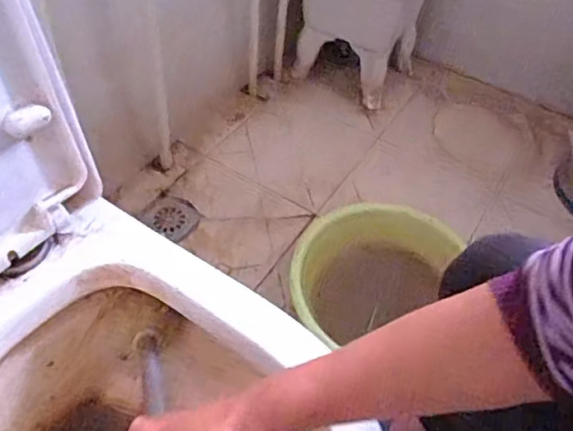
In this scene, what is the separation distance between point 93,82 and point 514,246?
0.794 metres

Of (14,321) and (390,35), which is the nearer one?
(14,321)

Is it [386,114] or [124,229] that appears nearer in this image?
[124,229]

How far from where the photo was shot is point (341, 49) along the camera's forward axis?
1.273 meters

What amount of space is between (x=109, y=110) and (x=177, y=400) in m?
0.615

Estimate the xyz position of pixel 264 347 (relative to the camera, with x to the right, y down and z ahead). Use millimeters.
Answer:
(-20, 120, 519)

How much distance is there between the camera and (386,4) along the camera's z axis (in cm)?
118.6

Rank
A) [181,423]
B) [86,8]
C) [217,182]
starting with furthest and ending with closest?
1. [217,182]
2. [86,8]
3. [181,423]

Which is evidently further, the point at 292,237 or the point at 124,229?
the point at 292,237

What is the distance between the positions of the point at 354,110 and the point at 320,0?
275 mm

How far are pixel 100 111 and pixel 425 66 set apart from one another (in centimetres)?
85.8

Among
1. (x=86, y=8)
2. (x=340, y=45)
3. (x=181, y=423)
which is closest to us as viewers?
(x=181, y=423)

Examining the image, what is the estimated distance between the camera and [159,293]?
1.869ft

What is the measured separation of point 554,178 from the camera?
45.96 inches

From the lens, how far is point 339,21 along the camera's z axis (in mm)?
1221

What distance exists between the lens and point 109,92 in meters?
1.008

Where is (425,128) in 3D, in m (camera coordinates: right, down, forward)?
(0.339, -0.213, 1.279)

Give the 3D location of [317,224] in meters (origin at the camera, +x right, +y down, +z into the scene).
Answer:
(0.057, 0.013, 0.970)

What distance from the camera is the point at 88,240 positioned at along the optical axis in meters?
0.571

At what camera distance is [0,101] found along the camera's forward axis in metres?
0.443

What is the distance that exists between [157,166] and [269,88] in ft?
1.116

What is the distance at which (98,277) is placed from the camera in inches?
22.31

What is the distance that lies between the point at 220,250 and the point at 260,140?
1.082ft
